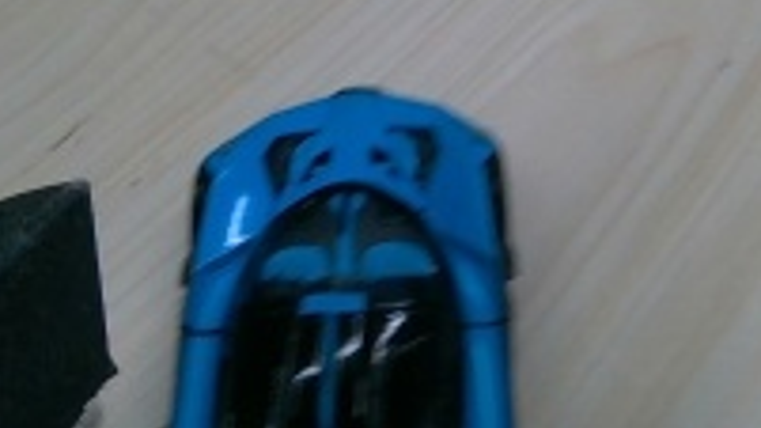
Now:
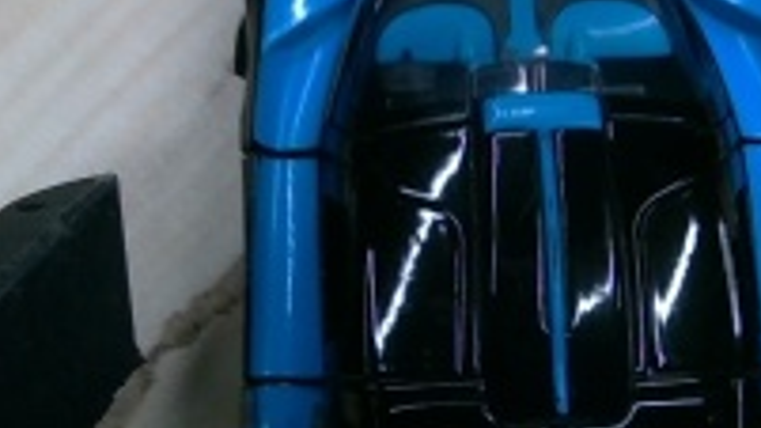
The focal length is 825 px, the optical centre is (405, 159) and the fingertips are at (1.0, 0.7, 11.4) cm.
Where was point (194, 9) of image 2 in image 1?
[170, 250]
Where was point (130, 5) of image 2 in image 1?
[132, 247]
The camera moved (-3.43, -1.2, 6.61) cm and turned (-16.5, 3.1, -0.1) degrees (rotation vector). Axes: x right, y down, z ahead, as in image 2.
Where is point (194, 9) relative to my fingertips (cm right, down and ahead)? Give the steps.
In image 1: (170, 250)
Lens distortion: small
Corrected for the turn = (170, 250) rotated by (16.5, -3.1, 0.1) degrees = (118, 9)
Shift in x = 118 - 194 = -76 px
Pixels from centre = 118 - 405 = -287 px
Depth = (focal length × move right - pixels from centre × move ahead) / shift = (825 × (-3.43) - (-287) × 6.61) / (-76) = (-2829.75 - (-1897.07)) / (-76) = -932.68 / (-76) = 12.3 cm
Right of the camera = (x - centre x) × depth / focal length = (194 - 405) × 12.3 / 825 = -3.1 cm
Down from the camera = (y - centre y) × depth / focal length = (9 - 159) × 12.3 / 825 = -2.2 cm
Offset = (right, down, depth) - fingertips = (-3.1, -2.2, 12.3) - (1.0, 0.7, 11.4) = (-4.1, -2.9, 0.9) cm
Would the fingertips close on that exact spot? no
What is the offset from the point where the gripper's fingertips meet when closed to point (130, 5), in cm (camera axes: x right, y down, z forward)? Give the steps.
In image 1: (132, 247)
Lens distortion: small
Corrected for the turn = (132, 247) rotated by (16.5, -3.1, 0.1) degrees = (78, 6)
Shift in x = 78 - 130 = -52 px
Pixels from centre = 78 - 405 = -327 px
Depth = (focal length × move right - pixels from centre × move ahead) / shift = (825 × (-3.43) - (-327) × 6.61) / (-52) = (-2829.75 - (-2161.47)) / (-52) = -668.28 / (-52) = 12.9 cm
Right of the camera = (x - centre x) × depth / focal length = (130 - 405) × 12.9 / 825 = -4.3 cm
Down from the camera = (y - centre y) × depth / focal length = (5 - 159) × 12.9 / 825 = -2.4 cm
Offset = (right, down, depth) - fingertips = (-4.3, -2.4, 12.9) - (1.0, 0.7, 11.4) = (-5.3, -3.1, 1.5) cm
Would the fingertips close on that exact spot? no
